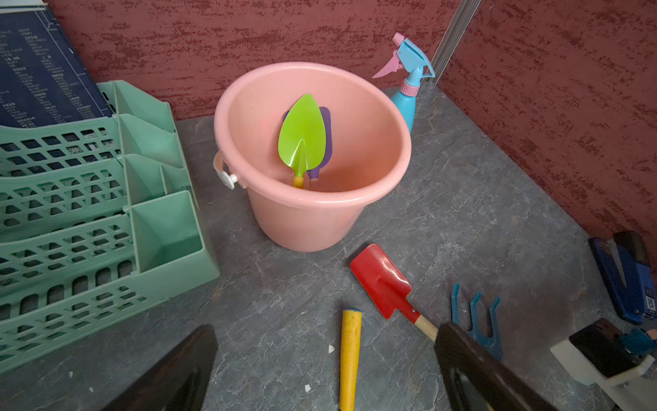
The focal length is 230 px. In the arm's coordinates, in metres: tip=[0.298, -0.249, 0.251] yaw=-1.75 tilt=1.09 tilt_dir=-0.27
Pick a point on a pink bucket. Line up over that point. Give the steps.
Pink bucket: pixel (312, 228)
Spot straight below the gripper: (292, 364)
Offset right in the picture: about 0.008 m
Offset up in the picture: about 0.124 m
Picture right, in the arm's axes = (cos(yaw), sin(yaw)) = (cos(-1.75), sin(-1.75)) = (-0.178, -0.984)
Picture up, in the arm's axes = (-sin(yaw), cos(yaw)) = (0.984, -0.178)
Move = offset right * picture right + offset up * picture up = 0.008 * (-0.178, -0.984) + 0.124 * (0.984, -0.178) = (0.121, -0.030) m
New position = tip + move = (0.298, -0.249) + (0.121, -0.030) = (0.419, -0.279) m
Distance to move = sqrt(0.121^2 + (-0.030)^2) = 0.125 m
Lined up to begin with (within 0.02 m)? 0.125 >= 0.02, so no
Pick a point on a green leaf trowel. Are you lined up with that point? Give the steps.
Green leaf trowel: pixel (301, 135)
Spot straight below the gripper: (292, 364)
Offset right in the picture: about -0.014 m (measured in the arm's xy plane; from this camera angle, the point appears right of the landing spot)
Offset up in the picture: about 0.267 m
Picture right, in the arm's axes = (cos(yaw), sin(yaw)) = (cos(-1.75), sin(-1.75)) = (-0.178, -0.984)
Picture up, in the arm's axes = (-sin(yaw), cos(yaw)) = (0.984, -0.178)
Move = offset right * picture right + offset up * picture up = -0.014 * (-0.178, -0.984) + 0.267 * (0.984, -0.178) = (0.265, -0.034) m
New position = tip + move = (0.298, -0.249) + (0.265, -0.034) = (0.563, -0.283) m
Distance to move = sqrt(0.265^2 + (-0.034)^2) = 0.267 m
Lined up (within 0.02 m)? 0.267 >= 0.02, so no
